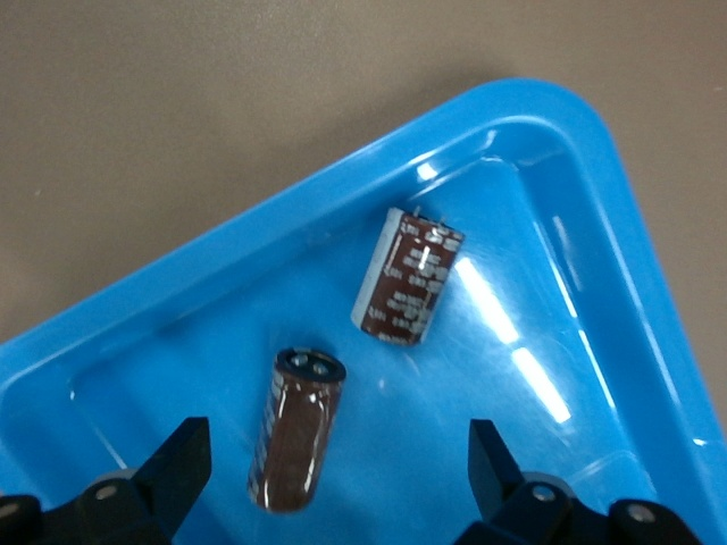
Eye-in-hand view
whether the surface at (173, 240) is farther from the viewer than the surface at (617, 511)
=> yes
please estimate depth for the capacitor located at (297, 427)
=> 0.165 m
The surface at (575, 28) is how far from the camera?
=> 0.163 m
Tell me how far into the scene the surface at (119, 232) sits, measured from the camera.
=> 0.178 m
